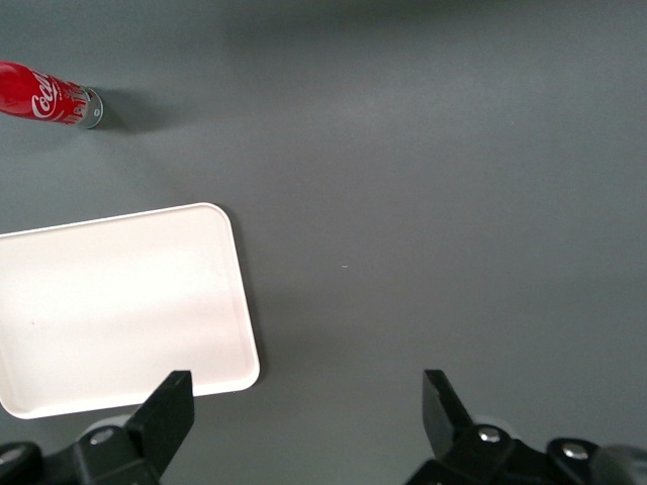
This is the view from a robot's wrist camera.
**Estimate the left/right move needed to align the gripper with the coke bottle.**
left by 29.0 centimeters

**What is the depth gap between the gripper fingertips and the coke bottle, along the approach direction only?**
27.4 centimeters

